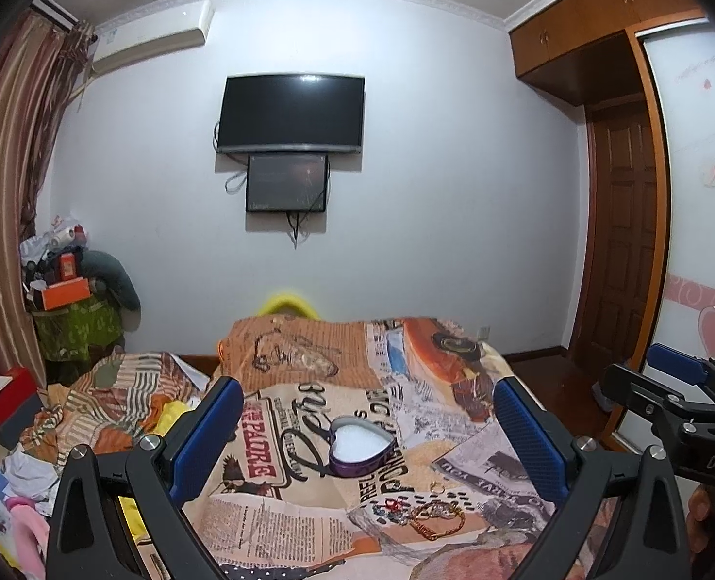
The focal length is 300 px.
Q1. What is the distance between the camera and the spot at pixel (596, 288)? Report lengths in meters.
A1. Approximately 1.66 meters

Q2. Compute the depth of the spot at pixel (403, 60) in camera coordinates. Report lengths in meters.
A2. Approximately 1.36 meters

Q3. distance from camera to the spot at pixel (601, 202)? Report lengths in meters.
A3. Approximately 1.55 meters

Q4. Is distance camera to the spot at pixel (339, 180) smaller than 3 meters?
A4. Yep

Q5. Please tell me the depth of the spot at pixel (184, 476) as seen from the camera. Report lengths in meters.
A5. Approximately 0.06 meters

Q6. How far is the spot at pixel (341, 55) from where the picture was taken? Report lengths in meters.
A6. Approximately 1.30 meters

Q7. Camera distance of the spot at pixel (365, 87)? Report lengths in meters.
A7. Approximately 1.37 meters

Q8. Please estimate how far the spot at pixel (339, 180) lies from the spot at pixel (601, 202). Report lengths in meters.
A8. Approximately 1.85 meters

